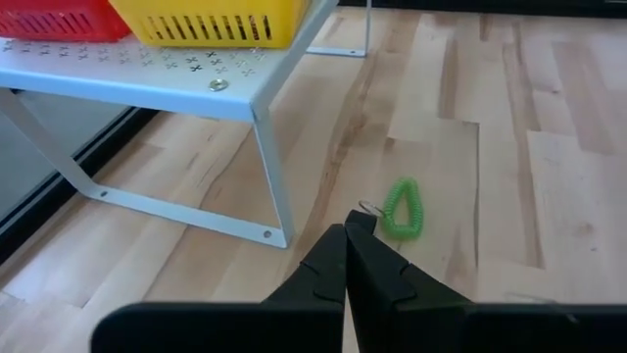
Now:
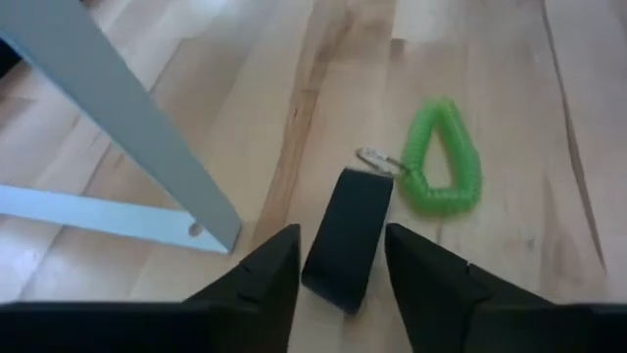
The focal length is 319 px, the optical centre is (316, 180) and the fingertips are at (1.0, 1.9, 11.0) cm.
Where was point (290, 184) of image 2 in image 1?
[321, 215]
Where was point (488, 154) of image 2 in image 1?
[430, 210]
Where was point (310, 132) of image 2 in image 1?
[334, 188]
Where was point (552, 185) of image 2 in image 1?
[460, 230]
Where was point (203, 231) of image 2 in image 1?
[272, 235]
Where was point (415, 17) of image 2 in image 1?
[403, 125]
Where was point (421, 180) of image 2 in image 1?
[391, 220]
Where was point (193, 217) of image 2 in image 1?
[266, 227]
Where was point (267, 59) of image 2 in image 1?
[311, 139]
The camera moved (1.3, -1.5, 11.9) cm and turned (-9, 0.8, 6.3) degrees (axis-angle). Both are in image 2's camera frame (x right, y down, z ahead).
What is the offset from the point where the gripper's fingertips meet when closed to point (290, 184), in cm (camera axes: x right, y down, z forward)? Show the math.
Same point in image 1: (321, 215)
Lens distortion: small
With the camera's turn undone = (321, 215) rotated by (9, -0.8, -6.3) degrees = (318, 164)
Disparity in x = 318 - 290 = 28 px
Pixels from centre = 318 - 316 = 2 px
Depth = (focal length × move right - pixels from centre × move ahead) / disparity = (319 × 1.3 - 2 × 11.9) / 28 = (414.7 - 23.8) / 28 = 390.9 / 28 = 14.0 cm
Right of the camera = (x - centre x) × depth / focal length = (290 - 316) × 14.0 / 319 = -1.1 cm
Down from the camera = (y - centre y) × depth / focal length = (184 - 180) × 14.0 / 319 = 0.2 cm
From the fingertips = (right, down, depth) - fingertips = (-1.1, 0.2, 14.0) - (1.0, 1.9, 11.0) = (-2.1, -1.7, 3.0) cm
Is that point where the fingertips would close? no
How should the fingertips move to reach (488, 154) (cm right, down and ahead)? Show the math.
Same point in image 1: (430, 210)
Lens distortion: small
With the camera's turn undone = (430, 210) rotated by (9, -0.8, -6.3) degrees = (425, 147)
Disparity in x = 425 - 488 = -63 px
Pixels from centre = 425 - 316 = 109 px
Depth = (focal length × move right - pixels from centre × move ahead) / disparity = (319 × 1.3 - 109 × 11.9) / (-63) = (414.7 - 1297.1) / (-63) = -882.4 / (-63) = 14.0 cm
Right of the camera = (x - centre x) × depth / focal length = (488 - 316) × 14.0 / 319 = 7.5 cm
Down from the camera = (y - centre y) × depth / focal length = (154 - 180) × 14.0 / 319 = -1.1 cm
From the fingertips = (right, down, depth) - fingertips = (7.5, -1.1, 14.0) - (1.0, 1.9, 11.0) = (6.5, -3.0, 3.0) cm
Is that point where the fingertips would close? no
